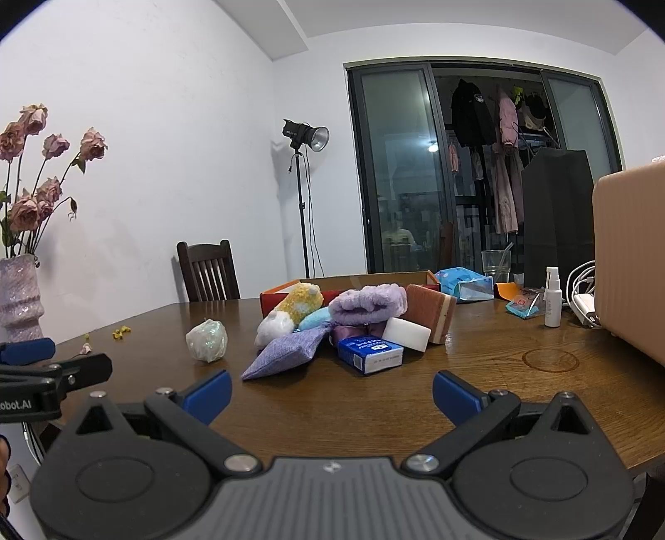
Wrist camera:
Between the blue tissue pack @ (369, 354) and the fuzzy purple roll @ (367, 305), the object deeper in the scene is the fuzzy purple roll.
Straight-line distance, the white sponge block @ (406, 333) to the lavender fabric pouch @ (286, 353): 14.6 cm.
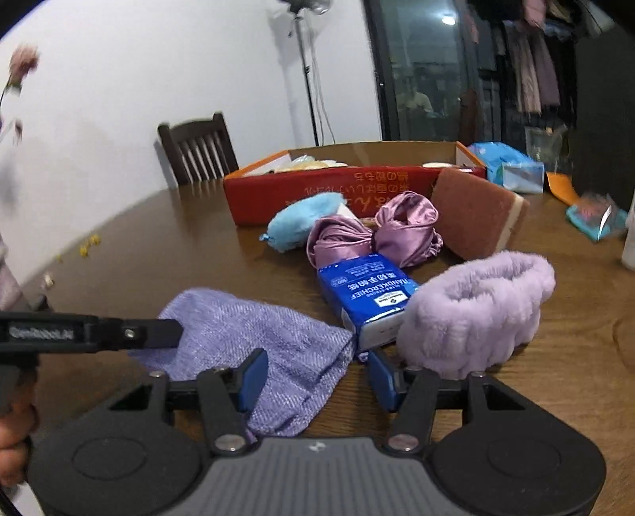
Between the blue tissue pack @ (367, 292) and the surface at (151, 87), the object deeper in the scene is the surface at (151, 87).
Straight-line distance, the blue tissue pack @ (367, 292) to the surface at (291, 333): 6.0 cm.
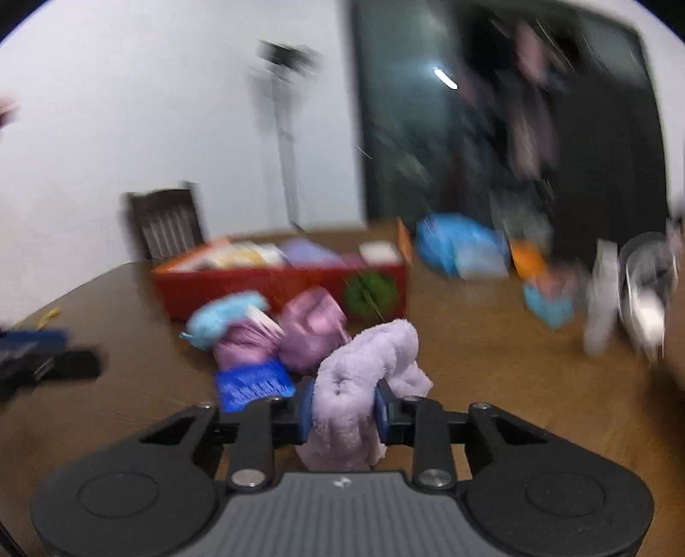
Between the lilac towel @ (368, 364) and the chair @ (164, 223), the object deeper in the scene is the chair.
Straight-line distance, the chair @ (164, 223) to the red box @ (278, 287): 95.0 cm.
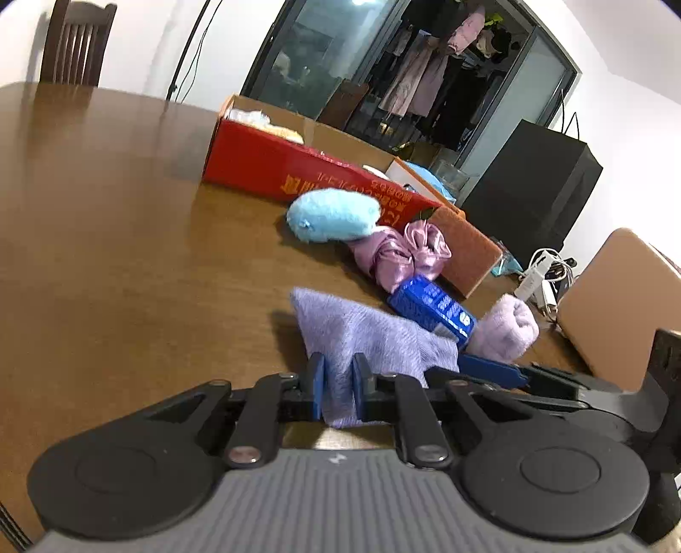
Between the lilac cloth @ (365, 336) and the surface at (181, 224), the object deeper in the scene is the surface at (181, 224).
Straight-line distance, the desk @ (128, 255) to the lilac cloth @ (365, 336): 16.0 cm.
